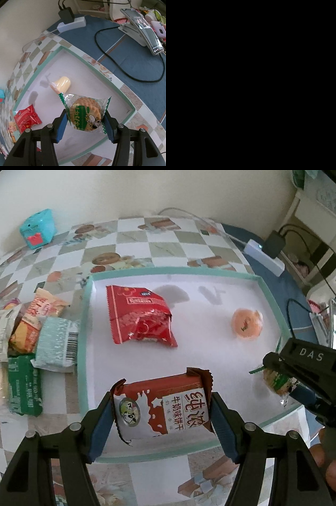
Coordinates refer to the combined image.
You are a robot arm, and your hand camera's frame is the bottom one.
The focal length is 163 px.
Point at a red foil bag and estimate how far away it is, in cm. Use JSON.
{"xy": [141, 316], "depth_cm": 15.4}
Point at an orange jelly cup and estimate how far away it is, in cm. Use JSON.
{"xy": [247, 323], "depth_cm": 19.5}
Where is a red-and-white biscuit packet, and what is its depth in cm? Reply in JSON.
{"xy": [162, 406], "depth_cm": 10.3}
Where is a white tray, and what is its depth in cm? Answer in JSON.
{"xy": [270, 299], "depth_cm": 22.8}
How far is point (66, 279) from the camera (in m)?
0.228
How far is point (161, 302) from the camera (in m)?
0.177
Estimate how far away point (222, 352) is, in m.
0.204
